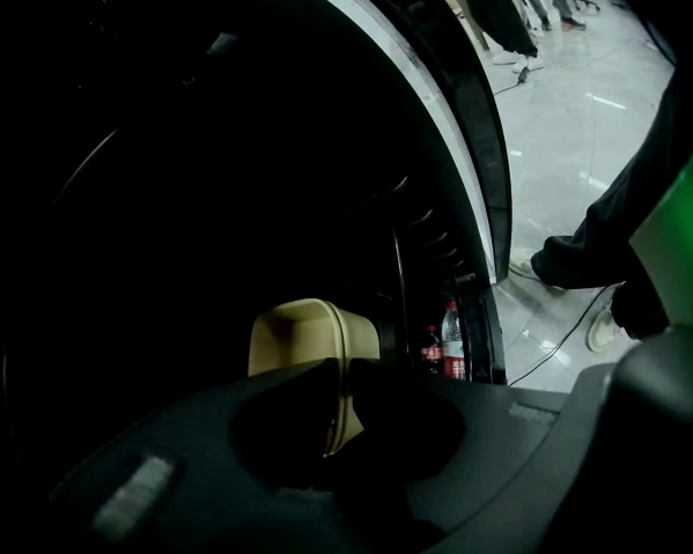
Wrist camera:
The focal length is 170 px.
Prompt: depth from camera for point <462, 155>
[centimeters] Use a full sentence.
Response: From where the picture was taken, point <462, 155> is about 14.9 cm away.

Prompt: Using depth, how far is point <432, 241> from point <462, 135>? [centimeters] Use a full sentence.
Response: Measured in 3D, the distance from point <432, 241> to point <462, 135> is 17.0 cm.

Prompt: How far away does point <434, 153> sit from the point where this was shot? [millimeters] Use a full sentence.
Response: Looking through the camera, point <434, 153> is about 143 mm away.

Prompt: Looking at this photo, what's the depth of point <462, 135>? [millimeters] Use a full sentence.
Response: The z-distance from the camera to point <462, 135> is 130 mm.

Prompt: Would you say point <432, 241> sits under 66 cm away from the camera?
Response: yep

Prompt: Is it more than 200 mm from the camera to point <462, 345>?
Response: yep

